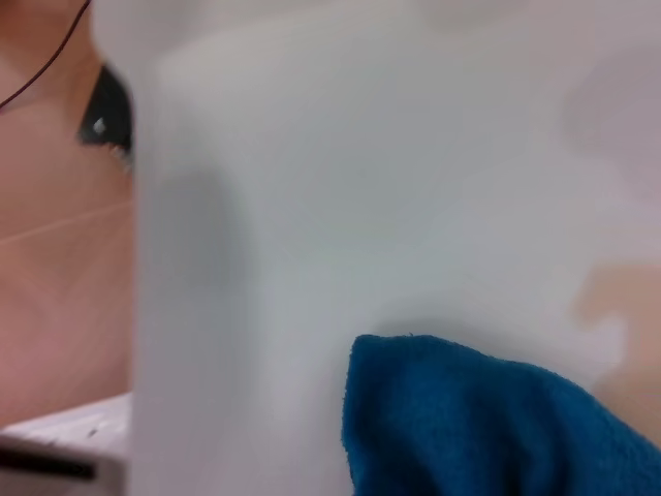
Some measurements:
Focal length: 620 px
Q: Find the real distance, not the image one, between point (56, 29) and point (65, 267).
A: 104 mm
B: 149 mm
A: B
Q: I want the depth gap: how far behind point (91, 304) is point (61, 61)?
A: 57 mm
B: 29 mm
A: A
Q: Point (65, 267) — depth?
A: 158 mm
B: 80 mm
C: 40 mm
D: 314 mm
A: D
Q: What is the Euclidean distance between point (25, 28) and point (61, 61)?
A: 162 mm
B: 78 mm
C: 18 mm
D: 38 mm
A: D
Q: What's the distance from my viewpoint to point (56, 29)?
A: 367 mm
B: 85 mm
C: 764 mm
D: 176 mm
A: A
